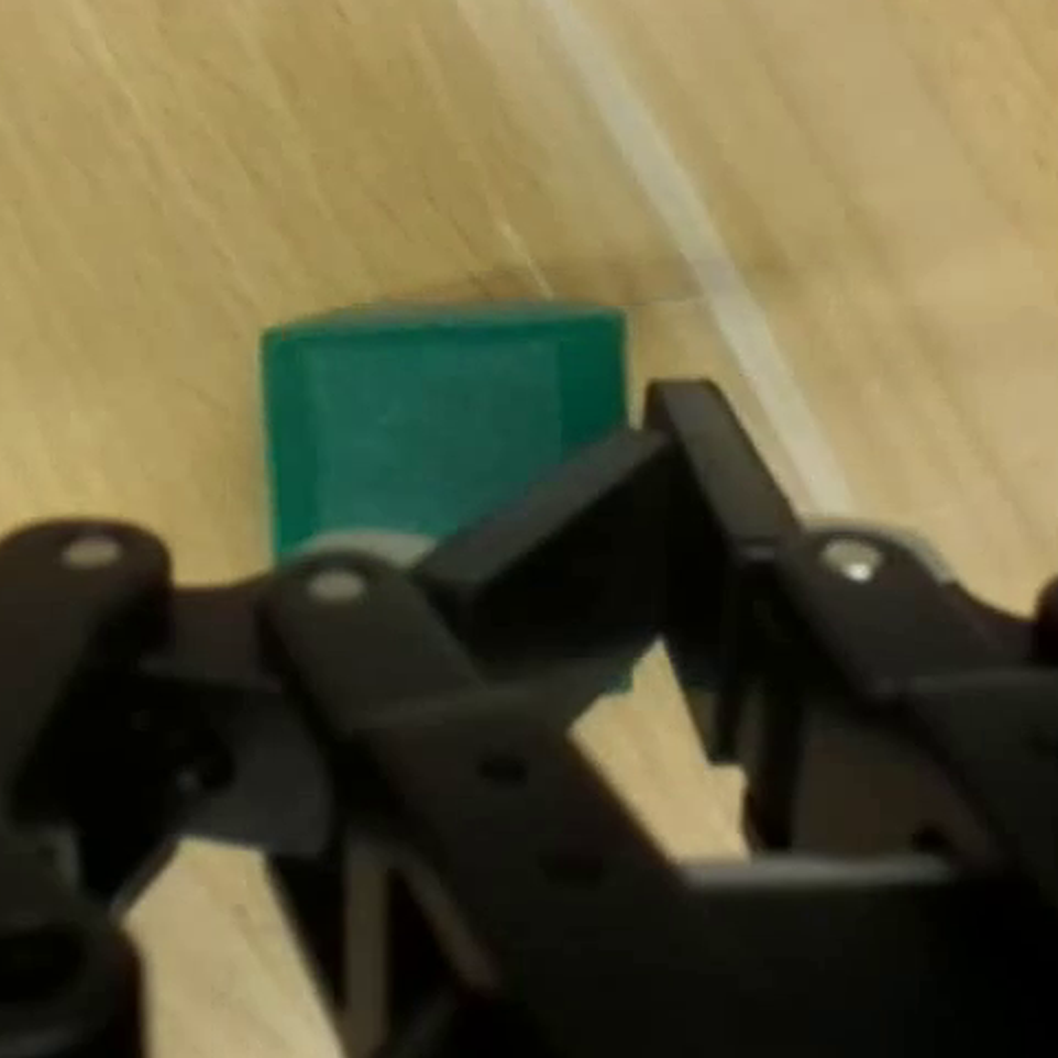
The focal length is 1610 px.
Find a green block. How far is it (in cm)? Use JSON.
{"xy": [432, 403], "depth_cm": 16.4}
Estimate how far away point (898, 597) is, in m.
0.123
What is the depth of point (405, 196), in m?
0.193
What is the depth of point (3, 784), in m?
0.100
